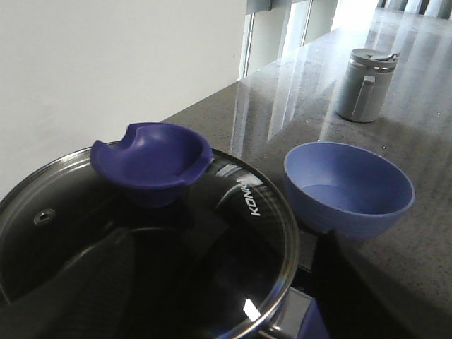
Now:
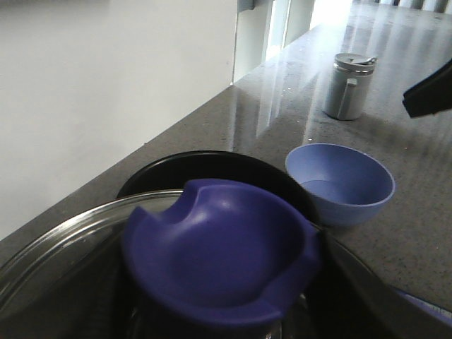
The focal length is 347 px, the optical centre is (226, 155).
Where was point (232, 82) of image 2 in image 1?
[239, 79]
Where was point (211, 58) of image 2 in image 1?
[214, 48]
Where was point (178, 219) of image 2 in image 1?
on the gripper
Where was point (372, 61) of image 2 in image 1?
[393, 57]
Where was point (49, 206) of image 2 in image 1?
hidden
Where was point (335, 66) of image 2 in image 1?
[352, 61]
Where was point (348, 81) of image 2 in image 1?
[365, 78]
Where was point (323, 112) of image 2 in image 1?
[336, 113]
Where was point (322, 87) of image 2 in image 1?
[337, 87]
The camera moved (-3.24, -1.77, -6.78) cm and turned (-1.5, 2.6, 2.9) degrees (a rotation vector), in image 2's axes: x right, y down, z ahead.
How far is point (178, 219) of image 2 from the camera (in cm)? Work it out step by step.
In image 1: it moves with the camera, so can't triangulate
Estimated depth: about 11.3 cm
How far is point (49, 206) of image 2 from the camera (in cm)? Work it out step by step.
In image 1: hidden, so can't triangulate
Estimated depth: about 47.2 cm
